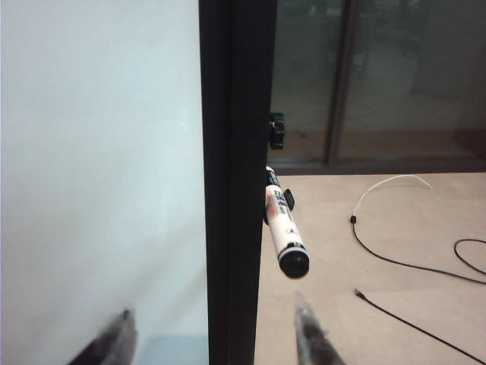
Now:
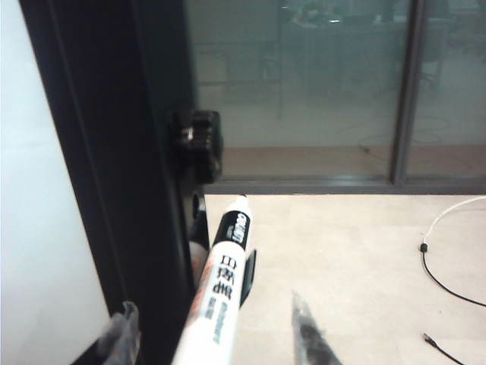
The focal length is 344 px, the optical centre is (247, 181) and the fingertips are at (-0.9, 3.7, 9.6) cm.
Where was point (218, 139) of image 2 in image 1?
[282, 127]
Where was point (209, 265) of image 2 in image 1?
[269, 195]
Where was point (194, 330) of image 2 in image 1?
[279, 218]
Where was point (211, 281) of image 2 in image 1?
[276, 201]
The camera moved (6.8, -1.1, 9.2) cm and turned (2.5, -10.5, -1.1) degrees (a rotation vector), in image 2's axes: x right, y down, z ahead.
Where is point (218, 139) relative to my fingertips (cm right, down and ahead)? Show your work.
Same point in image 1: (282, 127)
Lens distortion: small
With the camera's turn undone = (282, 127) rotated by (-2.5, 10.5, 1.1) degrees = (348, 142)
Disparity in x = 348 - 218 = 130 px
Pixels from centre = 348 - 247 = 101 px
Depth = (focal length · move right - pixels from centre · move ahead) / disparity = (344 · 6.8 - 101 · 9.2) / 130 = (2339.2 - 929.2) / 130 = 1410 / 130 = 10.8 cm
Right of the camera = (x - centre x) · depth / focal length = (218 - 247) · 10.8 / 344 = -0.9 cm
Down from the camera = (y - centre y) · depth / focal length = (139 - 181) · 10.8 / 344 = -1.3 cm
From the fingertips = (right, down, depth) - fingertips = (-0.9, -1.3, 10.8) - (-0.9, 3.7, 9.6) = (0.0, -5.0, 1.2) cm
Between the fingers? no
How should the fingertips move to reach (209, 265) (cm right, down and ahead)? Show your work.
Same point in image 1: (269, 195)
Lens distortion: small
With the camera's turn undone = (269, 195) rotated by (-2.5, 10.5, 1.1) degrees = (334, 212)
Disparity in x = 334 - 209 = 125 px
Pixels from centre = 334 - 247 = 87 px
Depth = (focal length · move right - pixels from centre · move ahead) / disparity = (344 · 6.8 - 87 · 9.2) / 125 = (2339.2 - 800.4) / 125 = 1538.8 / 125 = 12.3 cm
Right of the camera = (x - centre x) · depth / focal length = (209 - 247) · 12.3 / 344 = -1.4 cm
Down from the camera = (y - centre y) · depth / focal length = (265 - 181) · 12.3 / 344 = 3.0 cm
From the fingertips = (right, down, depth) - fingertips = (-1.4, 3.0, 12.3) - (-0.9, 3.7, 9.6) = (-0.5, -0.7, 2.7) cm
Between the fingers? no
